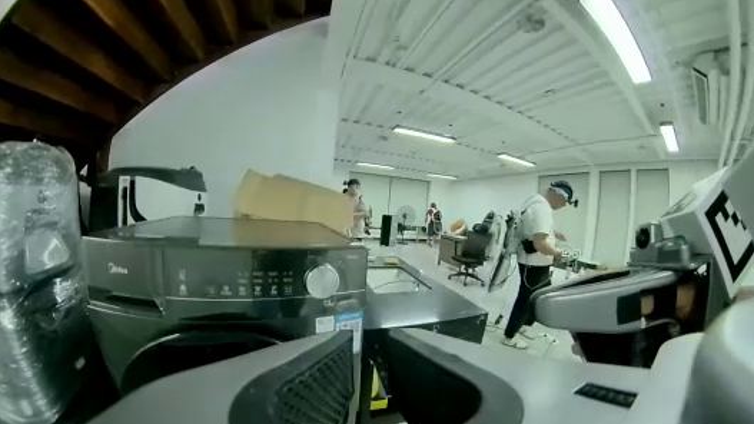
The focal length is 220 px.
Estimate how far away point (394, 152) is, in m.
5.12
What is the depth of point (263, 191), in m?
0.94
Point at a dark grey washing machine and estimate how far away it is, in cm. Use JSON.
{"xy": [182, 292], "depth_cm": 29.3}
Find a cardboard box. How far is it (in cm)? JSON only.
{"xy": [271, 198], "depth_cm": 93.2}
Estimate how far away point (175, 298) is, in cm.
28.8
